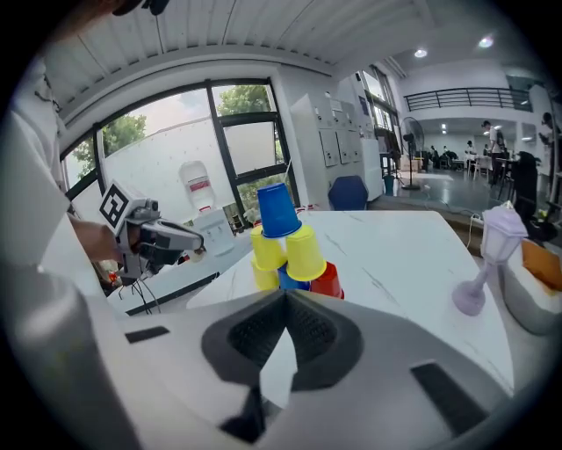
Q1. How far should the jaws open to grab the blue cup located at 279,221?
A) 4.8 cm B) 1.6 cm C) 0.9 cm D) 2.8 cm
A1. A)

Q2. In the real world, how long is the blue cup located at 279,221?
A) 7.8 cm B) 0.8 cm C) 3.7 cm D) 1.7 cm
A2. A)

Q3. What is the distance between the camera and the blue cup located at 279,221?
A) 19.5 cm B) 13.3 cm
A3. A)

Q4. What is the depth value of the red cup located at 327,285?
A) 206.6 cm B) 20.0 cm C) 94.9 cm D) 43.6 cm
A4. B)

